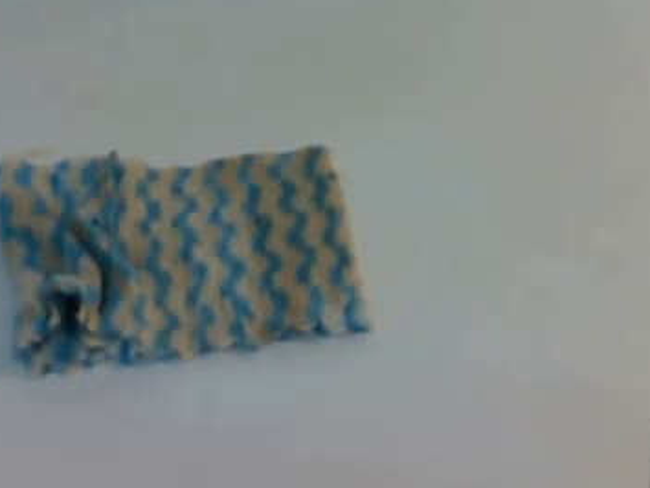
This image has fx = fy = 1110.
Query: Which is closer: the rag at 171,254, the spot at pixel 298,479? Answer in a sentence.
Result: Between the rag at 171,254 and the spot at pixel 298,479, the one closer to the camera is the spot at pixel 298,479.
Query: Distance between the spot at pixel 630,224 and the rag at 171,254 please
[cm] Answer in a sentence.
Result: The distance from the spot at pixel 630,224 to the rag at 171,254 is 16.9 centimetres.
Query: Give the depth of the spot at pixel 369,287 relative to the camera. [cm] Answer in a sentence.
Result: The range from the camera to the spot at pixel 369,287 is 39.3 centimetres.
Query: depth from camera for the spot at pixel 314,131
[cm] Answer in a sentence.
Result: The spot at pixel 314,131 lies at roughly 46.3 centimetres from the camera.
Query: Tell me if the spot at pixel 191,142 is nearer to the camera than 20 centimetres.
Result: no
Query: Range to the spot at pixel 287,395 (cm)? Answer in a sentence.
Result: From where the picture was taken, the spot at pixel 287,395 is about 35.7 centimetres away.
